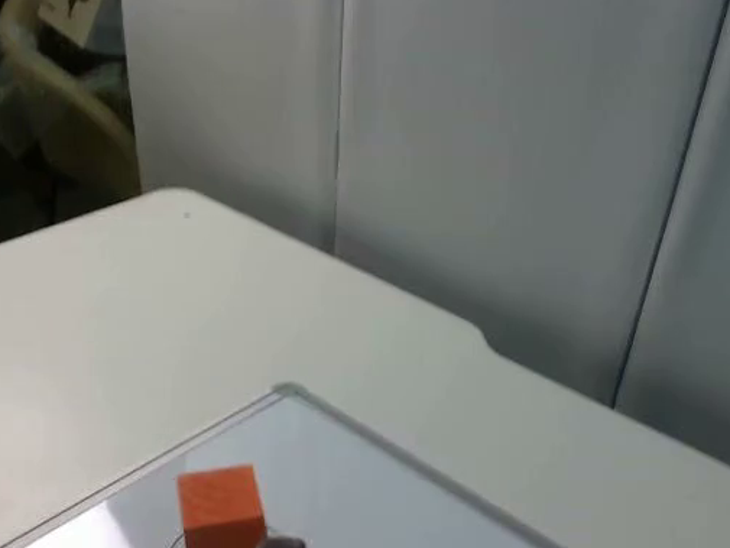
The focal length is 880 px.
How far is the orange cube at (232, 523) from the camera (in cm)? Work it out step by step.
Physical size ≈ 4.8 cm
Edges: (183, 531), (263, 519)
Size in the image = √((263 − 183)² + (531 − 519)²) = 81 px
Depth = focal length × physical size ÷ size in the image = 880 × 4.8 ÷ 81 = 52.1 cm
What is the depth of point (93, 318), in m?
0.898
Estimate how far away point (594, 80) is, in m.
0.777
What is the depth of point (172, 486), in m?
0.696
